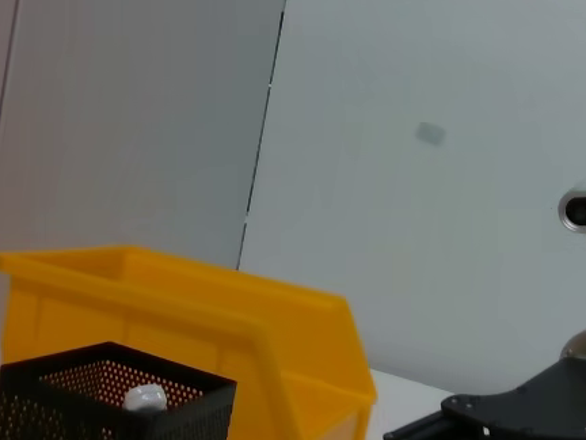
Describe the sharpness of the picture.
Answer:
Somewhat soft and slightly blurry.
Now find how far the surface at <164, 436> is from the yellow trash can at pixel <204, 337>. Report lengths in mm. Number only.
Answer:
147
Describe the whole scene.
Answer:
A yellow plastic bin stands in front of pale grey panels, with a black perforated basket in front of it holding a whitish, shiny item. A dark piece, probably part of the gripper, reaches in at the lower right. A round fitting with a dark hole is partly visible at the right edge.
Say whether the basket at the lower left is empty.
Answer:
No, there is a whitish, shiny item in it.
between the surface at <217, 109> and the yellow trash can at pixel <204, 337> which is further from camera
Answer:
surface at <217, 109>
